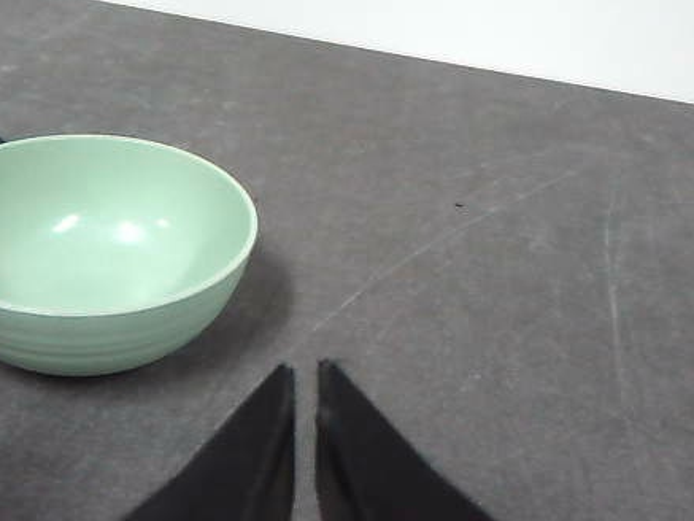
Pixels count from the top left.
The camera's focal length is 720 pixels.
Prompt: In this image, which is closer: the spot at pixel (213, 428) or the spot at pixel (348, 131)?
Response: The spot at pixel (213, 428) is in front.

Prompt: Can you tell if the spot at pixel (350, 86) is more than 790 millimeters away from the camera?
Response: No.

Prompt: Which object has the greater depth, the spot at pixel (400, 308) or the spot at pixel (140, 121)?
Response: It's the spot at pixel (140, 121).

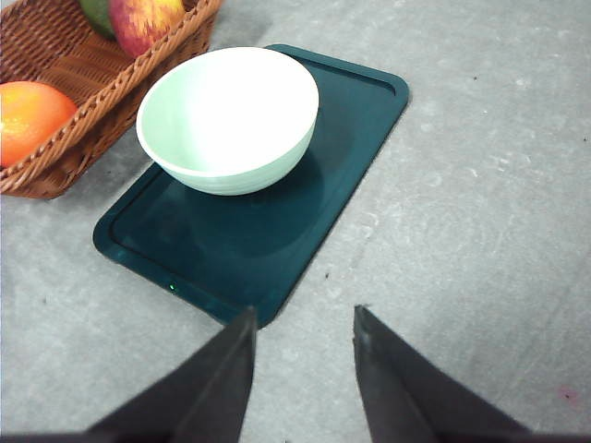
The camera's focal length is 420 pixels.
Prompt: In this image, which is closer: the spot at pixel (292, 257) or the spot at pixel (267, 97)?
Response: The spot at pixel (292, 257) is in front.

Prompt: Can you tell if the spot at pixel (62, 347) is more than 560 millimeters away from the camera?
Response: No.

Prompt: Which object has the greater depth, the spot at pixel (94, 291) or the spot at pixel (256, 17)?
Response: It's the spot at pixel (256, 17).

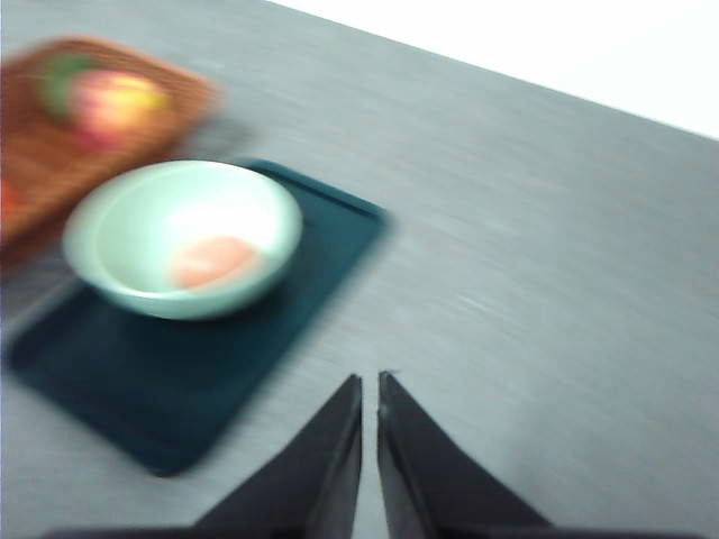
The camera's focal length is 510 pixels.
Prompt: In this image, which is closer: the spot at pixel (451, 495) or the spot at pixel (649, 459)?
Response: The spot at pixel (451, 495) is in front.

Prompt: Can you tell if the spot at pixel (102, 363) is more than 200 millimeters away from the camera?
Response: Yes.

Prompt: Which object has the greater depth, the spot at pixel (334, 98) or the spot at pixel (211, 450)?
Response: It's the spot at pixel (334, 98).

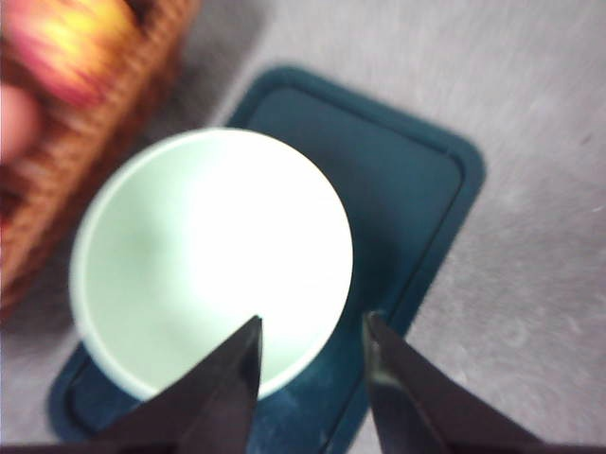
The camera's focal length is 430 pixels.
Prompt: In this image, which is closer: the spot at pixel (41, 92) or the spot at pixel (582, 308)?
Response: The spot at pixel (582, 308) is in front.

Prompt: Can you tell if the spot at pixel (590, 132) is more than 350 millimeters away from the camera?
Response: No.

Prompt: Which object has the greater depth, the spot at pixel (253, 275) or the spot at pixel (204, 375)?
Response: It's the spot at pixel (253, 275).

